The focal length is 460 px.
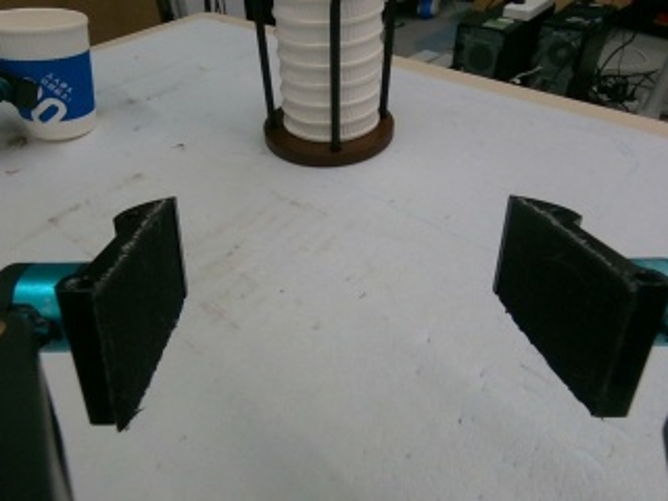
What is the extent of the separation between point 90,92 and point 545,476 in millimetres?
427

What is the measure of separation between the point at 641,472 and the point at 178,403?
18.9cm

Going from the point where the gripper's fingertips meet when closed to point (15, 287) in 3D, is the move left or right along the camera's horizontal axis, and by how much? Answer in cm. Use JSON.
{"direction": "left", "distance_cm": 5.8}

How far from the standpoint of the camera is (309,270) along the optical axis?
262 mm

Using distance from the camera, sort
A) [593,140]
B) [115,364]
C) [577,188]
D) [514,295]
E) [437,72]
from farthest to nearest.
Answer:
[437,72] > [593,140] > [577,188] > [514,295] > [115,364]

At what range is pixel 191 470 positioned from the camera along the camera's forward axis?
7.03 inches

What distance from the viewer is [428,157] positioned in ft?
1.146

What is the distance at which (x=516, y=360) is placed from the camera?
8.54 inches

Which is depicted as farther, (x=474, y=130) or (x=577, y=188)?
(x=474, y=130)

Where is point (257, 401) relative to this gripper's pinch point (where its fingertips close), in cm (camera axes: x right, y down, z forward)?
(-3.6, 6.1, 8.8)

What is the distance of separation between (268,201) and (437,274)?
12.6 cm

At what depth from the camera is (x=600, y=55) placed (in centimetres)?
168.5

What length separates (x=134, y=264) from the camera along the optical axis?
80mm

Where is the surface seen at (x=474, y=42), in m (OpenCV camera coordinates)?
(0.464, -0.689, 1.530)

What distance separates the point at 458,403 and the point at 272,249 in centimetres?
13.7

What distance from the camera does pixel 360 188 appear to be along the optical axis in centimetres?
32.2

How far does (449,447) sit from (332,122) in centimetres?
22.5

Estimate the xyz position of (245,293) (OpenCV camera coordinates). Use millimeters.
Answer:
(-50, 24, 249)

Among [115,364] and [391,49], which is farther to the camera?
[391,49]

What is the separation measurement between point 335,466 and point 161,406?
8.2 centimetres

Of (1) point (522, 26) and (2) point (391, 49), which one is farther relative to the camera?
(1) point (522, 26)

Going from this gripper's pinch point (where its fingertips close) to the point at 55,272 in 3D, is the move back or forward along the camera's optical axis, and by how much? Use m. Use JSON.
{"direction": "back", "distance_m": 0.033}

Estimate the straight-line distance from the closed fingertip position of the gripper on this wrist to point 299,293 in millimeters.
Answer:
139

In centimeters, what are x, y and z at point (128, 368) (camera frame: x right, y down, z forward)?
(-3.6, 2.1, 7.7)

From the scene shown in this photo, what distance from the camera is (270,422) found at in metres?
0.194

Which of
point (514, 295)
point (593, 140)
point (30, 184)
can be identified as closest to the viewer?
point (514, 295)

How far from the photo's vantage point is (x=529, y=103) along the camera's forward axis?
0.413 metres
